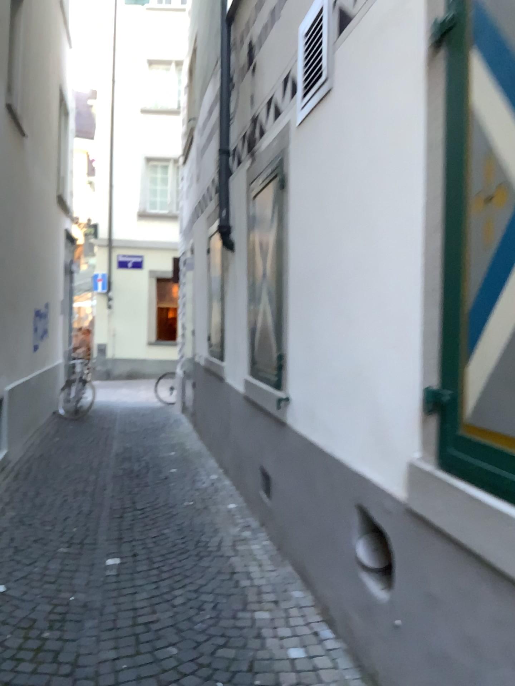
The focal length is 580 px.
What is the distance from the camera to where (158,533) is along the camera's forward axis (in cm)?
384

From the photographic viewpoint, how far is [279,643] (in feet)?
8.18

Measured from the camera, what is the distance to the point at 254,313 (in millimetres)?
4422

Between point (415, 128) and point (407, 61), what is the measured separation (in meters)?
0.26

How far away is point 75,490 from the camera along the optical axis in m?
4.73

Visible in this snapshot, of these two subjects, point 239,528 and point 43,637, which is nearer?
point 43,637

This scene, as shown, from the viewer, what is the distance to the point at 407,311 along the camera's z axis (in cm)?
199

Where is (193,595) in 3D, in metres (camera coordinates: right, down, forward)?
(-0.33, 1.34, 2.96)

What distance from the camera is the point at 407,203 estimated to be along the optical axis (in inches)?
78.0

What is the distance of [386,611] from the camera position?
2.12m

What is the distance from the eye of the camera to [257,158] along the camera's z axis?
13.9 feet

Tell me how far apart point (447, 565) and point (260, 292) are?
2.80 metres

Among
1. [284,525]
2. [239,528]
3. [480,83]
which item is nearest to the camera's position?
[480,83]

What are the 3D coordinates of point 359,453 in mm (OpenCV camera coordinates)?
(429, 490, 2398)

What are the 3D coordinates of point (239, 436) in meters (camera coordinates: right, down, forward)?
(-0.15, 0.87, 4.91)

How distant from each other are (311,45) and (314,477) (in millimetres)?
2279

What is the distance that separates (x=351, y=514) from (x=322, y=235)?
1.34 metres

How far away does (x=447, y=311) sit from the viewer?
1.74m

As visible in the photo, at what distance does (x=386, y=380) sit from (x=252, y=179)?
267 centimetres

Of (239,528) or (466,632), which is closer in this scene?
(466,632)

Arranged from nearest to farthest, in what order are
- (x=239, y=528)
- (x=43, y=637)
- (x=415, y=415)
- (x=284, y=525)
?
(x=415, y=415) → (x=43, y=637) → (x=284, y=525) → (x=239, y=528)

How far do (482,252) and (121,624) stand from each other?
230 centimetres

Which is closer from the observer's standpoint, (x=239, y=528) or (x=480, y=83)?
(x=480, y=83)
